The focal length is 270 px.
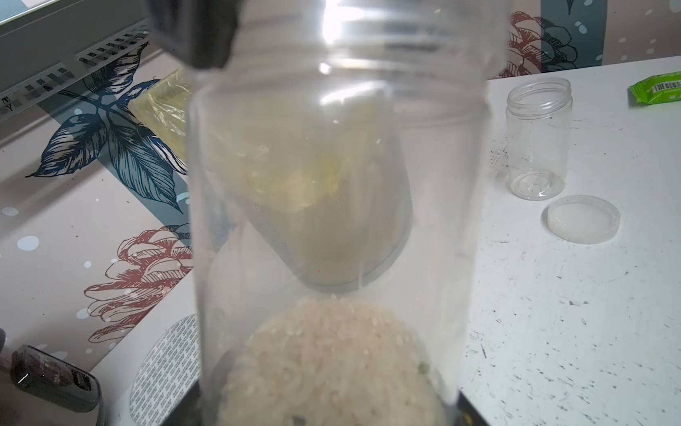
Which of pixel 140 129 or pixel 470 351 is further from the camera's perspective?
pixel 140 129

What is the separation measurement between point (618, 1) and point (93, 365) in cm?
106.2

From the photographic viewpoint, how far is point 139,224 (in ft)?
1.649

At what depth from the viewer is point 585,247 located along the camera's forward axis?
0.291 m

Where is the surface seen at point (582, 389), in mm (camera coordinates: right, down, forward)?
(180, 124, 221)

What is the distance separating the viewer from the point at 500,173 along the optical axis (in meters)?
0.402

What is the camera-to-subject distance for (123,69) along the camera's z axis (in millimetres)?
449

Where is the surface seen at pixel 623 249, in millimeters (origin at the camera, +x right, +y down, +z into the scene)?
(264, 32, 277)

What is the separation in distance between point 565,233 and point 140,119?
16.50 inches

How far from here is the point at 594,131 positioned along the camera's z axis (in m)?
0.386

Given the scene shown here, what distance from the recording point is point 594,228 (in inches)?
11.74

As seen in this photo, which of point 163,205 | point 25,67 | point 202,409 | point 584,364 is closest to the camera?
point 202,409

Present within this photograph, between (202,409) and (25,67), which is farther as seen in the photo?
(25,67)

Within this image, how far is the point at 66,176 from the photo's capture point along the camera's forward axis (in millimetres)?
420

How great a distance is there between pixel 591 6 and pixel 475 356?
0.568 meters

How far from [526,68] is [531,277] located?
1.634 feet

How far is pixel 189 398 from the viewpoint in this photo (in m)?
0.071

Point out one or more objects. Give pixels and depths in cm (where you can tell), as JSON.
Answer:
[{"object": "empty lidless jar", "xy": [538, 137], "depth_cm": 30.3}, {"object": "narrow clear jar", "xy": [335, 159]}]
